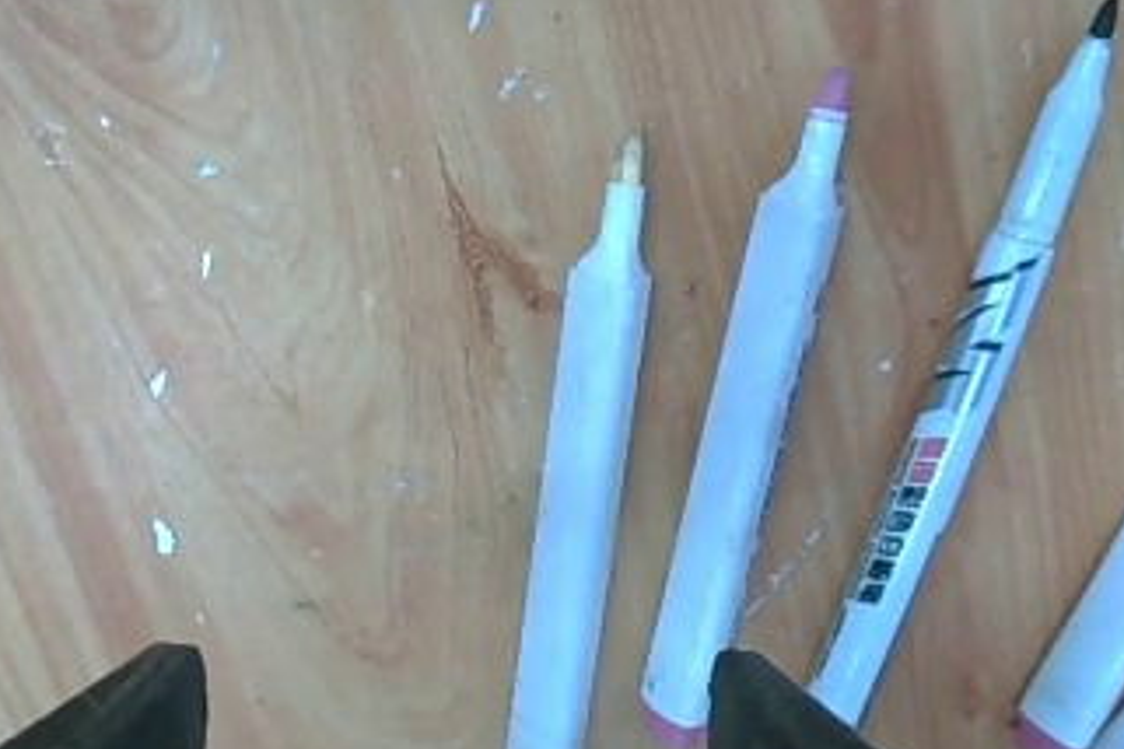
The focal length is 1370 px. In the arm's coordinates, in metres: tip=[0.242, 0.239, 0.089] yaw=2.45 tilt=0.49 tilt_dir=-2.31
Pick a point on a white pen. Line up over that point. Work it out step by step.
White pen: at (604, 313)
Where the gripper would land: (458, 455)
Error right in the picture ≈ 0.022 m
Error up in the picture ≈ 0.026 m
Picture right, in the arm's axes = (cos(yaw), sin(yaw)) = (cos(2.45), sin(2.45)) = (-0.770, 0.638)
Picture up, in the arm's axes = (-sin(yaw), cos(yaw)) = (-0.638, -0.770)
Move = error right × picture right + error up × picture up = 0.022 × (-0.770, 0.638) + 0.026 × (-0.638, -0.770) = (-0.034, -0.006) m
New position = tip + move = (0.242, 0.239) + (-0.034, -0.006) = (0.208, 0.233) m
Length of the move = √((-0.034)² + (-0.006)²) = 0.035 m
Lined up to begin with (within 0.02 m)? 0.035 ≥ 0.02, so no
